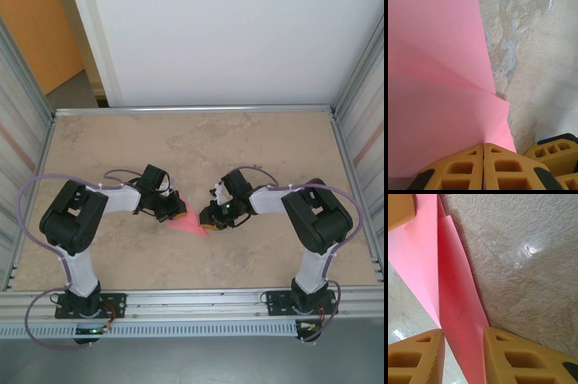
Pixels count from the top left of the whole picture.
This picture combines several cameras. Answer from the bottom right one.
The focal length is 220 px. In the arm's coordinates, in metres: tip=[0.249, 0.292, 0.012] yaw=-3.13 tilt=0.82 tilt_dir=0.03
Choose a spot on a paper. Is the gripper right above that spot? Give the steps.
Paper: pixel (454, 277)
Where the gripper would land: (474, 330)
Gap right in the image ≈ -0.012 m
Gap up in the image ≈ 0.022 m
Image right, in the arm's axes = (cos(yaw), sin(yaw)) = (cos(-3.13), sin(-3.13)) = (-1.000, -0.012)
Image up, in the arm's axes = (-sin(yaw), cos(yaw)) = (0.012, -1.000)
Move = gap right * image right + gap up * image up = -0.012 * (-1.000, -0.012) + 0.022 * (0.012, -1.000) = (0.012, -0.022) m
Goal = tip + move = (0.249, 0.292) + (0.012, -0.022) = (0.261, 0.270) m
Length of the move = sqrt(0.012^2 + (-0.022)^2) = 0.025 m
Lined up (within 0.02 m)? 0.025 >= 0.02, so no
